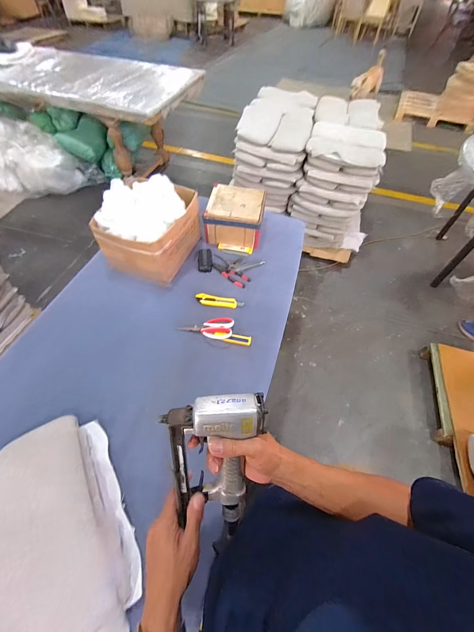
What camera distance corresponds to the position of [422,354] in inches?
63.49

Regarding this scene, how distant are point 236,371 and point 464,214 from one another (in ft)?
8.19

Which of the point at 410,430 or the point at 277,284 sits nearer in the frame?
the point at 277,284

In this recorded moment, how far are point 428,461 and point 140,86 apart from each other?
3034 millimetres

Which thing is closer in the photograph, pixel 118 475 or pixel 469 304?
pixel 118 475

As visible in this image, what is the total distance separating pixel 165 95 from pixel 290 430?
8.367 ft

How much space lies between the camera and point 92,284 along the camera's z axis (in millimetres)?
947

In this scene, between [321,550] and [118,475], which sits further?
[118,475]

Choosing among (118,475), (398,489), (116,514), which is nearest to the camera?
(398,489)

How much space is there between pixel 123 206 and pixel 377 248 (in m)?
2.20

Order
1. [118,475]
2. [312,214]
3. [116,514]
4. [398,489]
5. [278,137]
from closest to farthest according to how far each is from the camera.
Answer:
[398,489]
[116,514]
[118,475]
[278,137]
[312,214]

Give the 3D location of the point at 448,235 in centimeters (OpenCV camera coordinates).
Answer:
(180.3, -69.0, 225.8)

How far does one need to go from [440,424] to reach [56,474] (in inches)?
64.55

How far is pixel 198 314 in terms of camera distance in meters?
0.87

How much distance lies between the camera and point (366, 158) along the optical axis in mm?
1487

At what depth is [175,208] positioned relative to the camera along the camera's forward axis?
84.9 centimetres

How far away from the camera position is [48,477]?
0.57 meters

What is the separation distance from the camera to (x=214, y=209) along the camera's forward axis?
3.224 feet

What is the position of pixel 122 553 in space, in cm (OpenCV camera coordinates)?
(-22.8, 47.5, 53.0)

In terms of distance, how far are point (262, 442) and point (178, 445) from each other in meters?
0.11

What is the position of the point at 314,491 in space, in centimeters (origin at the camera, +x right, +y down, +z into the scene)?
(10.1, 22.9, 34.5)

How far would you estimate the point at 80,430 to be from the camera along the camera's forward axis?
640 millimetres

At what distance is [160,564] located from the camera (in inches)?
13.44
